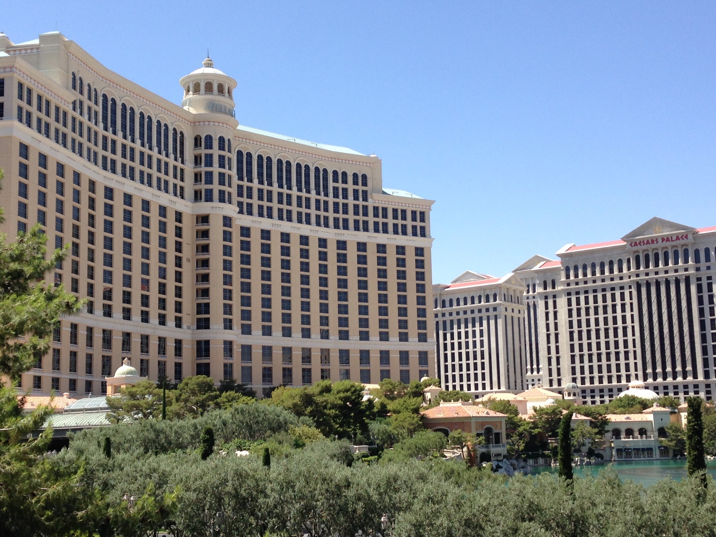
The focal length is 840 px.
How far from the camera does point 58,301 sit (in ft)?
61.3

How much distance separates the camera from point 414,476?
42965 millimetres

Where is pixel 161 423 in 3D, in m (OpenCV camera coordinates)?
(-17.11, 13.53, 72.97)

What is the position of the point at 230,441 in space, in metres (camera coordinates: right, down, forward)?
(-11.81, 16.11, 77.56)

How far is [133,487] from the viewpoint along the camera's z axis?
46.2 m

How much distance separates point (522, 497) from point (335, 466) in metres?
13.9

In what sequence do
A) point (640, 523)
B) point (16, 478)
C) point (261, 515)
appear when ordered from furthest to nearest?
point (261, 515)
point (640, 523)
point (16, 478)

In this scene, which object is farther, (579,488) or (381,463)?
(381,463)

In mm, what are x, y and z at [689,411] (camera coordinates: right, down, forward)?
(14994, 6475, 37573)

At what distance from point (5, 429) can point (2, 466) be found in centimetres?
71

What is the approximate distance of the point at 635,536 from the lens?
28.4 meters

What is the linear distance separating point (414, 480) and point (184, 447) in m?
32.9

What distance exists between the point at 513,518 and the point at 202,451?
101 ft

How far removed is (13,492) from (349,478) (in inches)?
1139

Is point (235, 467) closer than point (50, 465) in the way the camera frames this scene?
No

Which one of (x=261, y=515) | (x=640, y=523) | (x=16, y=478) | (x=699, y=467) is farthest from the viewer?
(x=261, y=515)

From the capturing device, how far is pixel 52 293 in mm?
20264

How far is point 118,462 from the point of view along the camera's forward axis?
51.8 metres

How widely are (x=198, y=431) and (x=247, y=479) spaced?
30.8 meters

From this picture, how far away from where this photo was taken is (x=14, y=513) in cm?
1592

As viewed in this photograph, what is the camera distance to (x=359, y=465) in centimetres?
4752

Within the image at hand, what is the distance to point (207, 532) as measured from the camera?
43.2 m

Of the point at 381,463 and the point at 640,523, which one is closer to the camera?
the point at 640,523
